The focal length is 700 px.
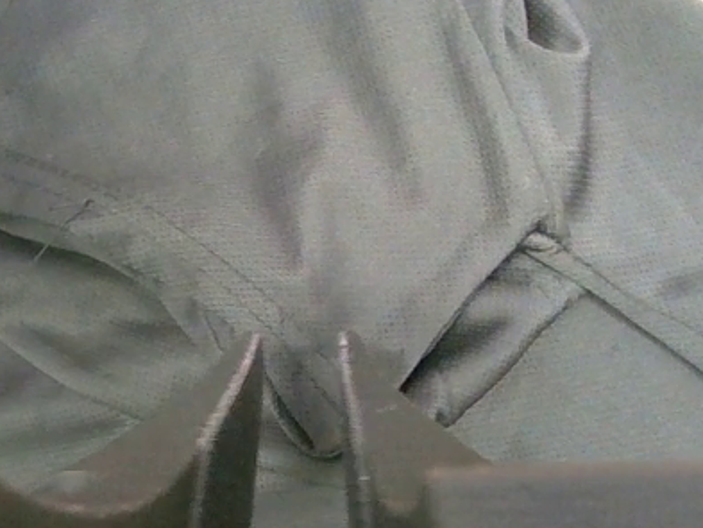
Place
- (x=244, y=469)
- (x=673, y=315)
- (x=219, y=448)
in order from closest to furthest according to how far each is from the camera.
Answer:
(x=219, y=448) < (x=244, y=469) < (x=673, y=315)

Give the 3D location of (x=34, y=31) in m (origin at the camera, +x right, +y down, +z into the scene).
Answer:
(-0.090, -0.066, 0.195)

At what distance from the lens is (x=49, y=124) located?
0.634 ft

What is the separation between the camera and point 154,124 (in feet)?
0.629

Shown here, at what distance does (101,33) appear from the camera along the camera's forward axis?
0.194 m

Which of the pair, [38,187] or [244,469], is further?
[38,187]

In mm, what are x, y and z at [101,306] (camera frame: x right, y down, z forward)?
(-69, 12, 190)

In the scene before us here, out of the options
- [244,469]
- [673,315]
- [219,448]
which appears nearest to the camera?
[219,448]

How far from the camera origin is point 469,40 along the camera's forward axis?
189mm

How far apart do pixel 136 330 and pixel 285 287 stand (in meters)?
0.044

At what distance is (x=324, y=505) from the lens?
7.21 inches

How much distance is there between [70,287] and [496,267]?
11.5 centimetres

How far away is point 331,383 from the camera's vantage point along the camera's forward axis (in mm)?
164

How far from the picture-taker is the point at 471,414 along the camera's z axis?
0.183 m

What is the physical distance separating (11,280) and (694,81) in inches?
7.56

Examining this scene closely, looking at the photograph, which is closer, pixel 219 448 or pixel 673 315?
pixel 219 448

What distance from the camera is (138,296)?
19.0 cm

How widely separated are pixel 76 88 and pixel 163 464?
146 millimetres

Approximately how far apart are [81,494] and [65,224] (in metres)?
0.136

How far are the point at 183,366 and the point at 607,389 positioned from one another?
11.1 cm

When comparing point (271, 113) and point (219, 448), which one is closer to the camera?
point (219, 448)

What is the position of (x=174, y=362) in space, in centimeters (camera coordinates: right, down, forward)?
(-4.8, 2.7, 18.8)

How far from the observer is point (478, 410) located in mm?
183
